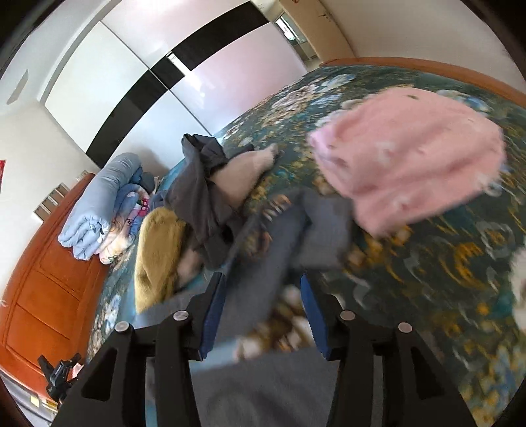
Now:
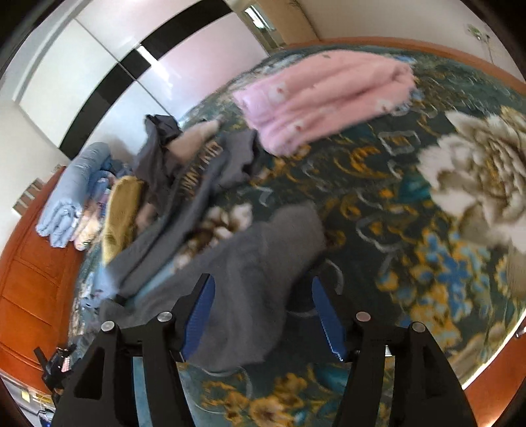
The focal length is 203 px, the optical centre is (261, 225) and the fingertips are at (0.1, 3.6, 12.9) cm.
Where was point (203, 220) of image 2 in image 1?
[278, 303]
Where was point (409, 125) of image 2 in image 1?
[503, 214]
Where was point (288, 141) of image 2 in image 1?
[391, 221]
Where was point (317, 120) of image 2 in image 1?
[423, 197]
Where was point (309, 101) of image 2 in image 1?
[417, 172]
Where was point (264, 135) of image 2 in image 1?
[362, 208]
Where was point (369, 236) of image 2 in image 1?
[461, 355]
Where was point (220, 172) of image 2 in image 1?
[298, 245]
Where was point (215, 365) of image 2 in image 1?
out of view
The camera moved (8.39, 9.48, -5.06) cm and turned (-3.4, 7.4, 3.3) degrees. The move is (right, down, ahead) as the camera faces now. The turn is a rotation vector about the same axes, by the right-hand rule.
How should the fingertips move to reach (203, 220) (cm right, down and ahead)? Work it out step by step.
In image 1: (278, 303)
Lens distortion: small
Without the rotation = (278, 303) rotated by (3.4, -7.4, -3.3) degrees = (256, 289)
Shift in y = 289 − 220 = 69 px
Pixels from centre = 289 − 225 = 64 px
Depth = (focal length × move down − pixels from centre × move ahead) ÷ shift = (203 × 9.48 − 64 × (-5.06)) ÷ 69 = (1924.44 − (-323.84)) ÷ 69 = 2248.28 ÷ 69 = 32.6 cm
Right of the camera ≈ -9.6 cm
Down from the camera ≈ -0.7 cm
Offset = (right, down, depth) − fingertips = (-9.6, -0.7, 32.6) − (0.1, 3.6, 12.9) = (-9.7, -4.3, 19.7) cm
Would closing now pinch that exact spot? no
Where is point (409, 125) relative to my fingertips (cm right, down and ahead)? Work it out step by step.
In image 1: (503, 214)
Lens distortion: too large to triangulate
Estimated depth ≈ 18.7 cm
Right of the camera ≈ 19.4 cm
Down from the camera ≈ -13.0 cm
Offset = (right, down, depth) − fingertips = (19.4, -13.0, 18.7) − (0.1, 3.6, 12.9) = (19.3, -16.6, 5.8) cm
Would closing now pinch that exact spot? no
